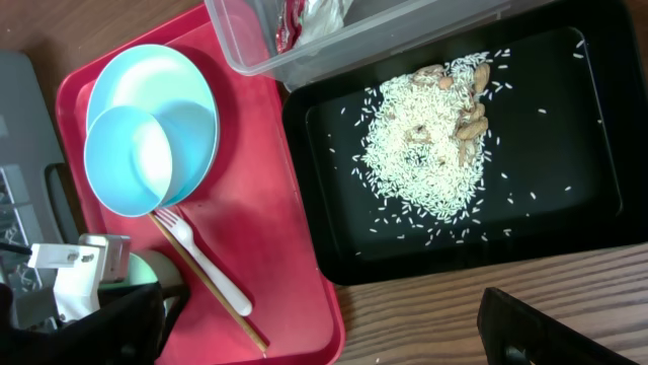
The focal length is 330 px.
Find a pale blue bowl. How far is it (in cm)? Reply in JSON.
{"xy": [152, 80], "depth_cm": 37.9}
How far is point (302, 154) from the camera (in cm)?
32.5
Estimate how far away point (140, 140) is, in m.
0.393
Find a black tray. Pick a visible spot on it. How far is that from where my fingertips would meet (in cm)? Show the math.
Where the fingertips would meet: at (320, 302), depth ≈ 9.5 cm
Black tray: at (557, 152), depth ≈ 27.7 cm
Forward = object depth − fingertip depth = 27.7 − 9.5 = 18.2 cm
Right of the fingertips ≈ 20.1 cm
Down from the fingertips ≈ -6.0 cm
Distance = √(forward² + right² + down²) = √(18.2² + 20.1² + (-6.0)²) = 27.8 cm
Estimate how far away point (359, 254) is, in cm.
33.3
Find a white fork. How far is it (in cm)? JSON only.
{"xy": [174, 223], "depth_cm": 38.7}
